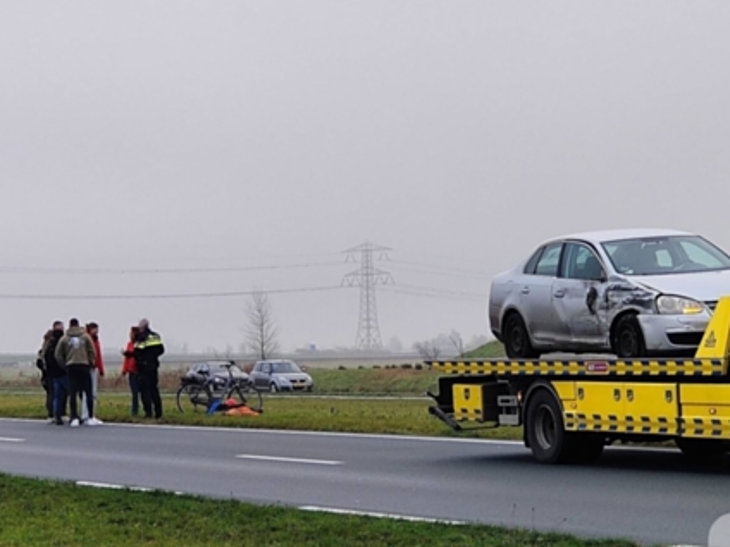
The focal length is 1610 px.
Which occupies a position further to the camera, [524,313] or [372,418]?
[372,418]

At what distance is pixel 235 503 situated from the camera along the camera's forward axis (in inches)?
545

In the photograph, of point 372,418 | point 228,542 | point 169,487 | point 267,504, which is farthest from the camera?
point 372,418

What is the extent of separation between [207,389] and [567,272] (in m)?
16.7

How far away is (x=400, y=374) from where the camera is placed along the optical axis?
62.4 meters

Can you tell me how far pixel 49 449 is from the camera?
23.2 m

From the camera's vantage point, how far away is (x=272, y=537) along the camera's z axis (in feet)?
38.3

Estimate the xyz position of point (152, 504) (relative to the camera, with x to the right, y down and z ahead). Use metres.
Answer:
(-1.85, 2.02, 13.98)

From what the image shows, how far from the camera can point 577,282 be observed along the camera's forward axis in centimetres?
1766

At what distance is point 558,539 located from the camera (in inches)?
429

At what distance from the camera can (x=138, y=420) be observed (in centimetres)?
3053

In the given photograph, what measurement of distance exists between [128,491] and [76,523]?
2.26 metres

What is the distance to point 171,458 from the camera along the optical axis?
820 inches

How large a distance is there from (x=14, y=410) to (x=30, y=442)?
42.0ft

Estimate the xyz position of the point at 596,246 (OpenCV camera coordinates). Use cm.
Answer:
(254, -29, 1762)

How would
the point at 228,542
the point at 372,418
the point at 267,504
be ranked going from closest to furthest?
the point at 228,542
the point at 267,504
the point at 372,418

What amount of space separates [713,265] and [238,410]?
53.2 feet

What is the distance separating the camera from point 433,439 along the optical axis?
23.6 metres

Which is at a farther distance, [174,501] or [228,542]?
[174,501]

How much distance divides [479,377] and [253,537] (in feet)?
25.4

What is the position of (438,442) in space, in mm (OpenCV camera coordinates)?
(1038, 2407, 22765)

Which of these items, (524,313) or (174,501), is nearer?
(174,501)

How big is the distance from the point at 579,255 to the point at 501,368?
178 cm
